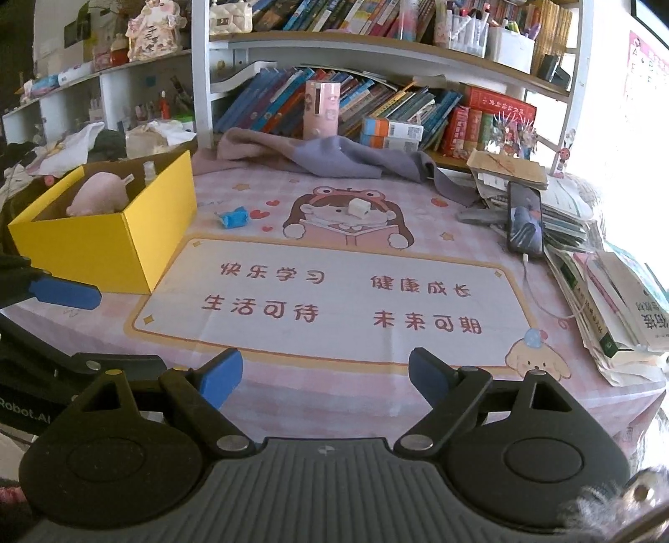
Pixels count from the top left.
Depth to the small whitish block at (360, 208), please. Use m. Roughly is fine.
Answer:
About 0.51 m from the camera.
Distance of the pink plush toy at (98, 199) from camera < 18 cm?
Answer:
No
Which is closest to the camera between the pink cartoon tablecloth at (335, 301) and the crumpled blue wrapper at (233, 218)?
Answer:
The pink cartoon tablecloth is closer.
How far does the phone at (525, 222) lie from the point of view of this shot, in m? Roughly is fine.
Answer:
I'd say 0.47 m.
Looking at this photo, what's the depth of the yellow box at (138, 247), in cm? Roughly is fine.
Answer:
About 31 cm from the camera.
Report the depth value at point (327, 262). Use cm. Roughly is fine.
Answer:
Close to 42 cm.
